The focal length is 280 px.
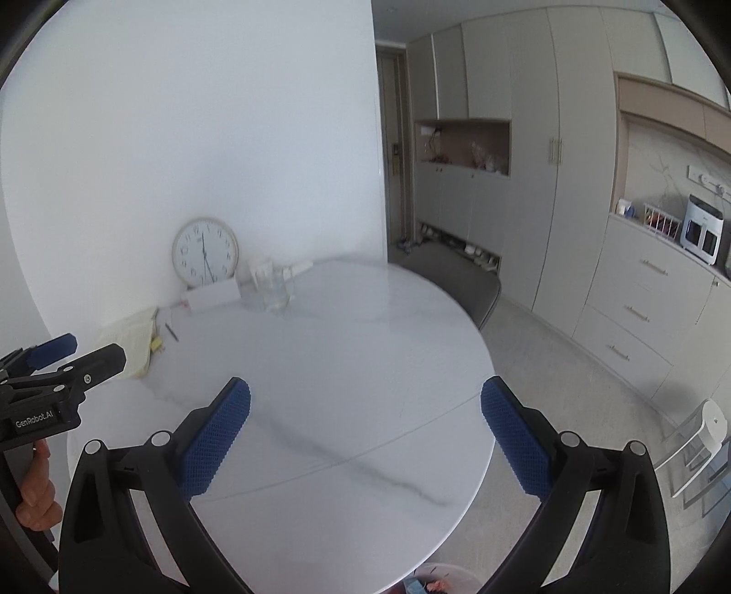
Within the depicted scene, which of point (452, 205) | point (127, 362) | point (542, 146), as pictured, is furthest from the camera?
point (452, 205)

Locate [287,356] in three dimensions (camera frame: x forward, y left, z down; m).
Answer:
(0.665, 0.189, 0.134)

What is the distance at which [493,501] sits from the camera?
0.87m

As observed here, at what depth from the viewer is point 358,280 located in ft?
3.18

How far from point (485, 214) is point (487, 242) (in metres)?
0.23

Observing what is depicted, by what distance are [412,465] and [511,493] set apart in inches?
35.67

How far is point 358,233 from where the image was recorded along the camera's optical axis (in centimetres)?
115.5

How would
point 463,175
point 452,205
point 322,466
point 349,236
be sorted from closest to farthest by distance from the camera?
point 322,466
point 349,236
point 463,175
point 452,205

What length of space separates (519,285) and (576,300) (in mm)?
511

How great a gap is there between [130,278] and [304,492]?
962mm

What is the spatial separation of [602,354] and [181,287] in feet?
7.61

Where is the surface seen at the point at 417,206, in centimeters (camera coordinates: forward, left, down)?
(285.0, -55.9, -100.5)

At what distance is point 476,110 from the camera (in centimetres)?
167.5

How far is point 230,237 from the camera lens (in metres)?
0.87

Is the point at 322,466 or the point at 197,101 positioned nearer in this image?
the point at 322,466

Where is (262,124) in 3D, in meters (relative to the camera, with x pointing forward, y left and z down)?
(0.783, 0.349, -0.607)

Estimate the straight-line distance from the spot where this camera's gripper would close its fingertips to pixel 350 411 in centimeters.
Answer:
43.3

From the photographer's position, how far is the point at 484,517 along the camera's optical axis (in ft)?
2.70

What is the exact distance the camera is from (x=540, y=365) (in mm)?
1484

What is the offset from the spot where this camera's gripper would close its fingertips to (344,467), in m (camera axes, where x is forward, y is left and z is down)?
(0.290, 0.036, 0.244)

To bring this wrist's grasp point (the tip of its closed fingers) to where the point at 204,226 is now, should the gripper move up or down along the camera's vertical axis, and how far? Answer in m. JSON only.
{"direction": "up", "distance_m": 0.294}

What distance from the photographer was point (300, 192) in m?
0.96

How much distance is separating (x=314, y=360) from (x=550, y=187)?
174.2cm

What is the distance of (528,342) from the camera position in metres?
1.67

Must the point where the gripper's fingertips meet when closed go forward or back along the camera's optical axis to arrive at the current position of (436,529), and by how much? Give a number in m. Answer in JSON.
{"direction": "forward", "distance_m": 0.181}

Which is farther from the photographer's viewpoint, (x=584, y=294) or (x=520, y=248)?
(x=520, y=248)
